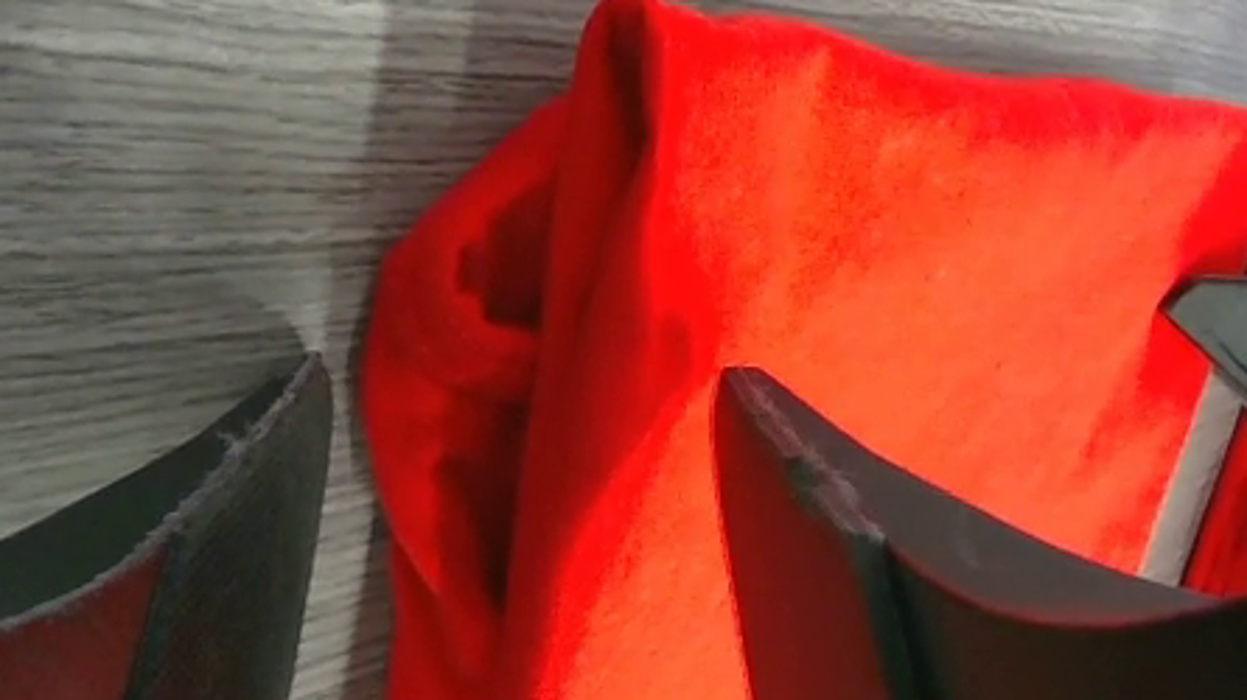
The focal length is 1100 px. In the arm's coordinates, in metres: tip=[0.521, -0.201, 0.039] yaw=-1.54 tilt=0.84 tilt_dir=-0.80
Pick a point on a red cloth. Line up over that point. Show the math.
Red cloth: pixel (940, 247)
Going straight down, the gripper lands at: (529, 381)
Offset right in the picture ≈ 0.090 m
Offset up in the picture ≈ -0.001 m
Picture right, in the arm's axes = (cos(yaw), sin(yaw)) = (cos(-1.54), sin(-1.54)) = (0.031, -1.000)
Picture up, in the arm's axes = (-sin(yaw), cos(yaw)) = (1.000, 0.031)
Move = offset right × picture right + offset up × picture up = 0.090 × (0.031, -1.000) + (-0.001) × (1.000, 0.031) = (0.002, -0.090) m
New position = tip + move = (0.521, -0.201) + (0.002, -0.090) = (0.523, -0.291) m
Length of the move = √(0.002² + (-0.090)²) = 0.090 m
Lined up already (within 0.02 m)? 0.090 ≥ 0.02, so no
